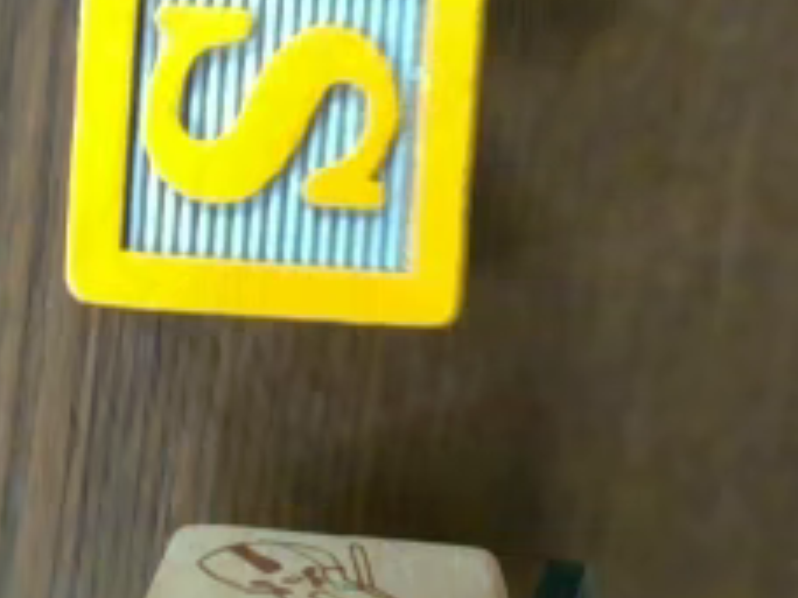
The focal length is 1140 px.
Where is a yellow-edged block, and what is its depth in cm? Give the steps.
Location: (278, 29)
Endpoints: (79, 103), (474, 130)
Size in pixels = √((474 - 79)² + (130 - 103)²) = 396 px
Actual size ≈ 3.0 cm
Depth = focal length · actual size / size in pixels = 1140 · 3.0 / 396 = 8.6 cm
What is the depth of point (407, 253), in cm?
8.7
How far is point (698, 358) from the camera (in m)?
0.12
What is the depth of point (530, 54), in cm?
11.8
